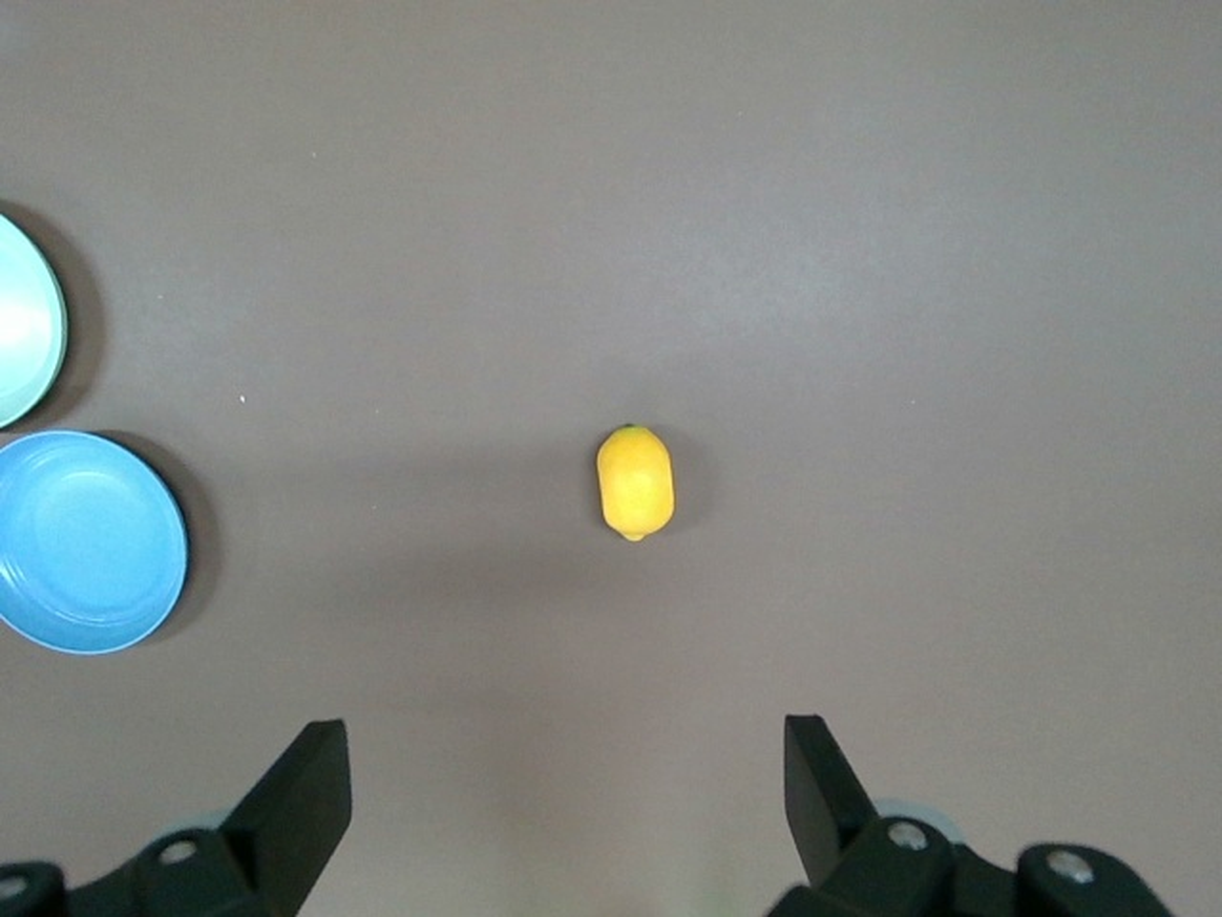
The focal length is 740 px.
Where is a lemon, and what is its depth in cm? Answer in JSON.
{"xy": [634, 484], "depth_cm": 55.2}
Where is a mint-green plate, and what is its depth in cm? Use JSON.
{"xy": [21, 316], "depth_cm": 61.1}
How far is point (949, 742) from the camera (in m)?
0.636
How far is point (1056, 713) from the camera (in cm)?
62.6
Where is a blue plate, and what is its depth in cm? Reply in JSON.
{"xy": [86, 545], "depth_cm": 64.4}
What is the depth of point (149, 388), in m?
0.630
